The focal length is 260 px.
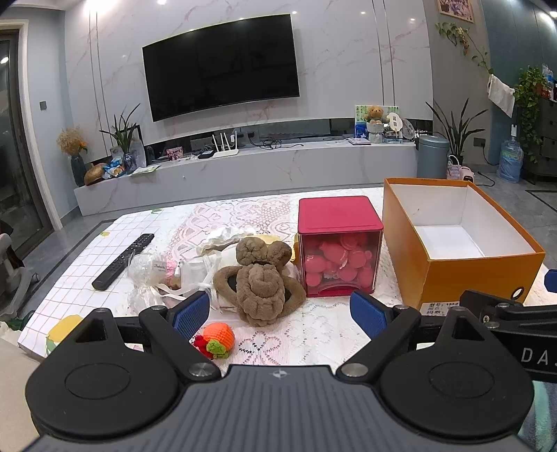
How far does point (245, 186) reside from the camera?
1.87 m

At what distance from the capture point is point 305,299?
1.222 feet

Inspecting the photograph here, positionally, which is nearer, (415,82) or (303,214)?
(303,214)

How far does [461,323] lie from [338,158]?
1787 mm

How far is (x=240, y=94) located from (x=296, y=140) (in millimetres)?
569

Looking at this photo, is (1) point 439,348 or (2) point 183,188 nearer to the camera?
(1) point 439,348

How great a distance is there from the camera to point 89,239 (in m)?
1.55

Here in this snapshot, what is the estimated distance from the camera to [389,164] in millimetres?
1736

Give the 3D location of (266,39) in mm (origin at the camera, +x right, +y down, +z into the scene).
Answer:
(-95, -1363, 1451)

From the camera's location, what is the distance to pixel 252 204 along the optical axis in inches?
27.62

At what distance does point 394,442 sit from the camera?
38 millimetres

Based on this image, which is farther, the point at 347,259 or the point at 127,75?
the point at 127,75

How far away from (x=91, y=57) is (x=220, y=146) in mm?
1622

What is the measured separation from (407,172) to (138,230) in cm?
180.1

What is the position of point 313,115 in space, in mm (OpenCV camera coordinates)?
(254, -892, 1822)

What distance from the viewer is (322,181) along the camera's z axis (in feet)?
6.00

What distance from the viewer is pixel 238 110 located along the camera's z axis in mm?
1803

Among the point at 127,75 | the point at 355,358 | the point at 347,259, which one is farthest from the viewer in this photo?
the point at 127,75

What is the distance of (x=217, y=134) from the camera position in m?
1.89

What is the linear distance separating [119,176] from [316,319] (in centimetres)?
217.5

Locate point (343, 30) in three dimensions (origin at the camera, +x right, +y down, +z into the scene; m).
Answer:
(0.471, -1.507, 1.447)

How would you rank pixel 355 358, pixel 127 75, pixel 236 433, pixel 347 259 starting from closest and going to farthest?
1. pixel 236 433
2. pixel 355 358
3. pixel 347 259
4. pixel 127 75

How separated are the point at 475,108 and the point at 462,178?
1020 millimetres
